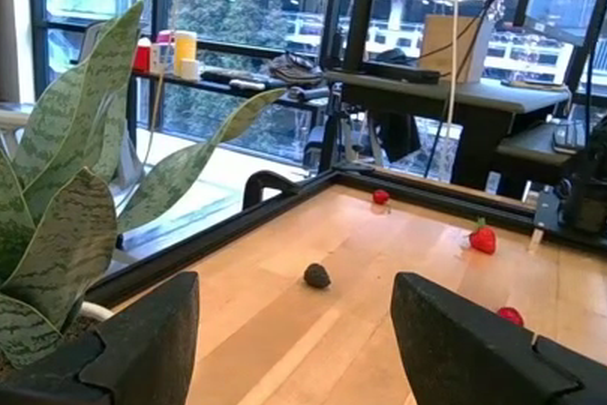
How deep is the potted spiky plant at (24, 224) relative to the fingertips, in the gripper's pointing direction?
Roughly 79 mm
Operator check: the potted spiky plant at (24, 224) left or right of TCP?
Left
